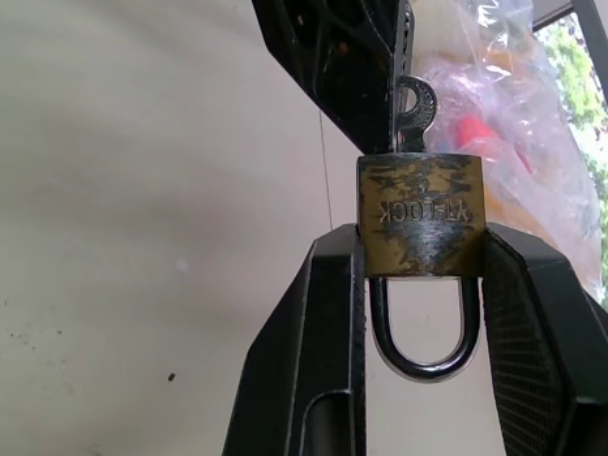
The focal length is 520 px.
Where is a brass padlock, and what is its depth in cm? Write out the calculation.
Pixel: (420, 199)
Opposite edges: (359, 214), (484, 214)
Size in the image = 484 - 359 = 125 px
Real size ≈ 2.5 cm
Distance from the camera = focal length * real size / size in the image = 520 * 2.5 / 125 = 10.4 cm
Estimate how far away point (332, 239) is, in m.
0.09
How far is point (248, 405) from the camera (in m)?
0.06
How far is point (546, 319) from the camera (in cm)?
6.5
